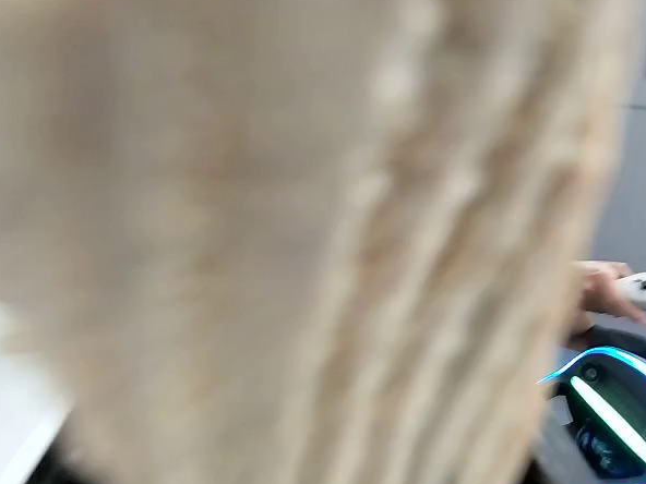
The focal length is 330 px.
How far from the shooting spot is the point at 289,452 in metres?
0.059

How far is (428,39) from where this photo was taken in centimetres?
7.5

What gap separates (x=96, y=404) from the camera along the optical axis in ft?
0.199

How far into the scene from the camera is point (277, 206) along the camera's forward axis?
75mm

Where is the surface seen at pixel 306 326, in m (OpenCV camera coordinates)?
(-0.003, 0.017, 0.066)

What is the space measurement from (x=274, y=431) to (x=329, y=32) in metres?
0.081

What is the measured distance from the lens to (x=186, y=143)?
80 mm

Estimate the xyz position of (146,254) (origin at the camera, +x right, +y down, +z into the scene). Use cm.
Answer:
(-4.1, 0.3, 7.7)

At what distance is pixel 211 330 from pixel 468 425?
5.3 centimetres

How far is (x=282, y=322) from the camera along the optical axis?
0.068 metres

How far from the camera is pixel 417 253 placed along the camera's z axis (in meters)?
0.068

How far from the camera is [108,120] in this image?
0.270ft

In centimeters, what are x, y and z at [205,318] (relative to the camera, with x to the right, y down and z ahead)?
(-2.5, 1.6, 6.9)

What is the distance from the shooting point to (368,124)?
7.4 centimetres

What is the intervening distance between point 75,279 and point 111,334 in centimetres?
2.4

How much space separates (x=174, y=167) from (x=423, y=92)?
6.1cm

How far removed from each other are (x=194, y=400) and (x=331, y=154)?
0.057 m

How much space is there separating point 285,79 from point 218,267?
0.044 m
